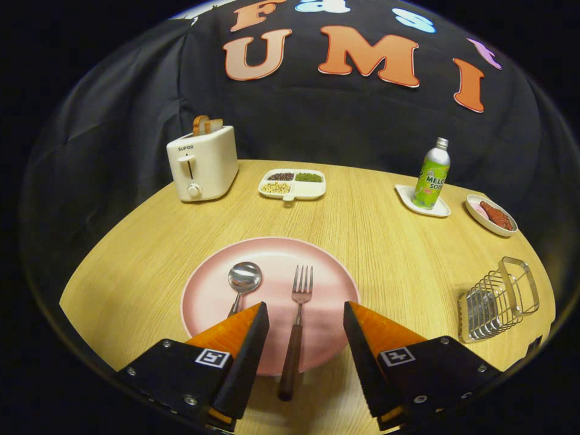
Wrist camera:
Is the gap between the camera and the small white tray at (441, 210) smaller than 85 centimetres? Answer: Yes.
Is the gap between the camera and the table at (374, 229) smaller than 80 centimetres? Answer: Yes.
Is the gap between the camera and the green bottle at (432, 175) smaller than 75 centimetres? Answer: Yes.
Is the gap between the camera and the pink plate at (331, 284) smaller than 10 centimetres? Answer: No.
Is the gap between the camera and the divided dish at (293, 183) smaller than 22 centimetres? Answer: No.
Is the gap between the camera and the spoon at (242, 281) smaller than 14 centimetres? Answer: No.
